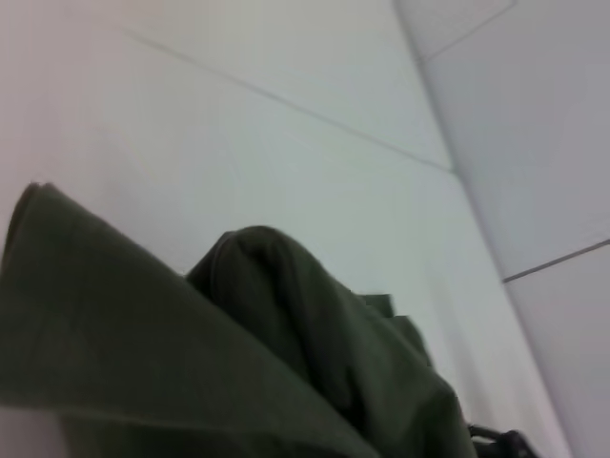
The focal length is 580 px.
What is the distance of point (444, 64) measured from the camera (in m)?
0.928

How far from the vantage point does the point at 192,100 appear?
42.8 centimetres

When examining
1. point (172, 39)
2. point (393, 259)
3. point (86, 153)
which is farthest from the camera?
point (393, 259)

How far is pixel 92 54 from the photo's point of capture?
0.364m

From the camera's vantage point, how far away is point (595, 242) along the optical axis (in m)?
0.790

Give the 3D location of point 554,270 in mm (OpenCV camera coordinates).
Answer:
(357, 52, 818)

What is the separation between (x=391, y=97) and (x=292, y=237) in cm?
40.5

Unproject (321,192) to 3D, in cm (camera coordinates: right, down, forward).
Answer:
(2.1, -3.7, 53.0)

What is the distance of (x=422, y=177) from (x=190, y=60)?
40.7 centimetres

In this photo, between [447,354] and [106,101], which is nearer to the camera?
[106,101]

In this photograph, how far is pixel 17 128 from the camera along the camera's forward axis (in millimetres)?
298

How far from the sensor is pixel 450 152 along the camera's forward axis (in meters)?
0.911

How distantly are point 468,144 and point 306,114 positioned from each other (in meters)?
0.419

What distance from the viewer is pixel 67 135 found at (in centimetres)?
32.2

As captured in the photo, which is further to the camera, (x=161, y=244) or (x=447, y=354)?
(x=447, y=354)

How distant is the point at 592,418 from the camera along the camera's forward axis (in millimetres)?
786

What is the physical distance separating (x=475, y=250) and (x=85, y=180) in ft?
2.017

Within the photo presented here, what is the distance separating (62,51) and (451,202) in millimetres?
593

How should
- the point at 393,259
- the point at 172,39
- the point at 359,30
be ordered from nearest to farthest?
the point at 172,39
the point at 393,259
the point at 359,30

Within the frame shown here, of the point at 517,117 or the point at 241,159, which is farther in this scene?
the point at 517,117

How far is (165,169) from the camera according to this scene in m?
0.374

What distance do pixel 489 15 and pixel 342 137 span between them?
16.98 inches

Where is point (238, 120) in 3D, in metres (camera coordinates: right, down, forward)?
(-0.048, -0.090, 0.467)
